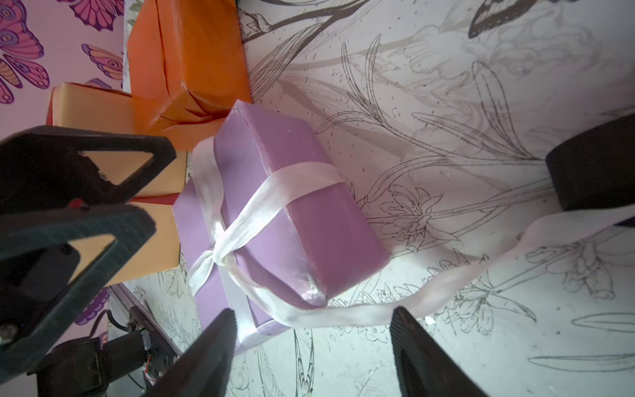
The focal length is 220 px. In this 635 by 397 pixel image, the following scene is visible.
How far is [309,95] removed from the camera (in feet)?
0.695

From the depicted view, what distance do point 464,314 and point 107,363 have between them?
1.787 feet

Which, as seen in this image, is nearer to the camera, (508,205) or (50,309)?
(50,309)

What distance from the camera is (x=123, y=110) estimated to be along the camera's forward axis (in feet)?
0.909

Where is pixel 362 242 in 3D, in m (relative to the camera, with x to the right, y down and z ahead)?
(0.034, 0.030, 0.149)

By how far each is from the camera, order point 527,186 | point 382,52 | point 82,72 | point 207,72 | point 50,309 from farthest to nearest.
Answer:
point 82,72 → point 207,72 → point 382,52 → point 527,186 → point 50,309

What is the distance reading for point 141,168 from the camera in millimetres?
170

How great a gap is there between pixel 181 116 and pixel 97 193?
0.331ft

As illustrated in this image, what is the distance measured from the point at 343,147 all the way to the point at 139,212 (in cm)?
14.6

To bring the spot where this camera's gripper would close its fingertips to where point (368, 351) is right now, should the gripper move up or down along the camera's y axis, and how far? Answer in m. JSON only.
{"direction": "down", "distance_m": 0.067}

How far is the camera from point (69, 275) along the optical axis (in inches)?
5.15

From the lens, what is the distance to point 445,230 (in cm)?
14.7

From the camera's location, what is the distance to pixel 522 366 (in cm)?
12.5

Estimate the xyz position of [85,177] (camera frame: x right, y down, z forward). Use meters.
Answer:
(-0.161, -0.011, 0.158)

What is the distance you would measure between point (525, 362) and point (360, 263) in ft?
0.333

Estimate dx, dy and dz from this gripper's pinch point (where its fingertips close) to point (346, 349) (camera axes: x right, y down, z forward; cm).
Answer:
(2.9, 7.2, 9.5)

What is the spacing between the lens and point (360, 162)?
0.182m

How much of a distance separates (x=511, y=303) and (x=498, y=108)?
0.346 ft

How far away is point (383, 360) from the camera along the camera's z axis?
17.2 centimetres

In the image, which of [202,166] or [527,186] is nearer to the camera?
[527,186]

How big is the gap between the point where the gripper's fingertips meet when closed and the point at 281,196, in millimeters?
62

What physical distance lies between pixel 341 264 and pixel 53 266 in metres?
0.160

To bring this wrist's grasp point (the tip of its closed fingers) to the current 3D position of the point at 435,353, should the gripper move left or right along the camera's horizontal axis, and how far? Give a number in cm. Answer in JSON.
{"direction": "right", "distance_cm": 3.7}

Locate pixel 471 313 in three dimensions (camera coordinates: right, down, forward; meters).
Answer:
(0.100, 0.069, 0.139)

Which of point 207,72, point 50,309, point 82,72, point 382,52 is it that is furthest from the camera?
point 82,72

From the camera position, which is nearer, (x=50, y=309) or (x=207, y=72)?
(x=50, y=309)

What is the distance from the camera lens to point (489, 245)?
0.438ft
